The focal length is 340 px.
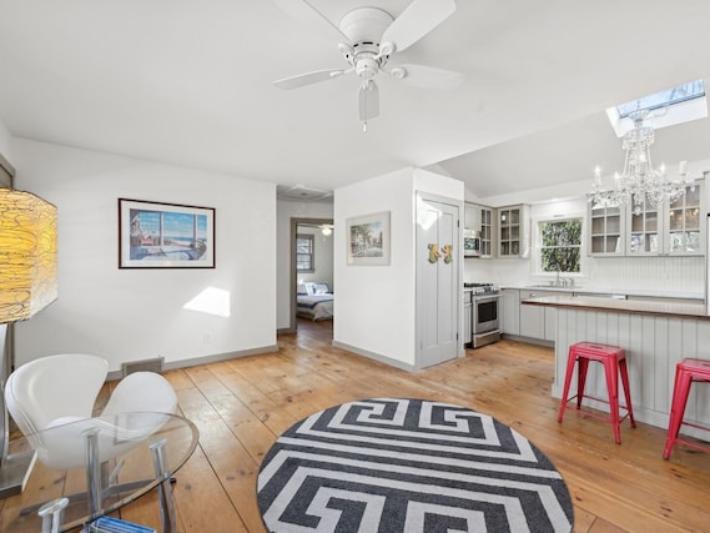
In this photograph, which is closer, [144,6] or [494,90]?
[144,6]

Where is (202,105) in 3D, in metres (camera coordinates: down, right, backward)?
(-1.20, -1.13, -2.59)

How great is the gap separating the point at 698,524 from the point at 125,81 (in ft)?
13.3

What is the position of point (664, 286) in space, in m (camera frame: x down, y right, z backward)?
(0.26, 4.12, -4.38)

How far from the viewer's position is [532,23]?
1.62 m

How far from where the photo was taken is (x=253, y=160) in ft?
12.7

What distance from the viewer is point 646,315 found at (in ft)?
8.27

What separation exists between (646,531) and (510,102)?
8.45 feet

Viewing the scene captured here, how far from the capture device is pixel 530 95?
2.29 metres

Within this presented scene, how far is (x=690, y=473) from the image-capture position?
1969 mm

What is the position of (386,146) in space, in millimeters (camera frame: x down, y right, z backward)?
(-1183, 315, -3363)

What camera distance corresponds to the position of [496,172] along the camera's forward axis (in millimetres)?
5439

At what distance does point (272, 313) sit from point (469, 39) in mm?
4091

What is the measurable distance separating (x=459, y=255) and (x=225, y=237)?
10.2ft

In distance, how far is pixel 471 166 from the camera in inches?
216

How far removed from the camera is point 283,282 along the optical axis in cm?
620

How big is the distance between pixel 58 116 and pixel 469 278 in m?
5.71

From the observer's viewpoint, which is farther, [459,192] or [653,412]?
[459,192]

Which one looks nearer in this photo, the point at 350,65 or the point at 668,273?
the point at 350,65

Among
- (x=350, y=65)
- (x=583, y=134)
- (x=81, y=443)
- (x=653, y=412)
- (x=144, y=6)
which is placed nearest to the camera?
(x=81, y=443)

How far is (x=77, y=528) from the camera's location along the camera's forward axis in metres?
1.22

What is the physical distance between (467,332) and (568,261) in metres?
2.17

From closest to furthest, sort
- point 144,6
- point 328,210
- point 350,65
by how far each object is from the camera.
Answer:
point 144,6
point 350,65
point 328,210
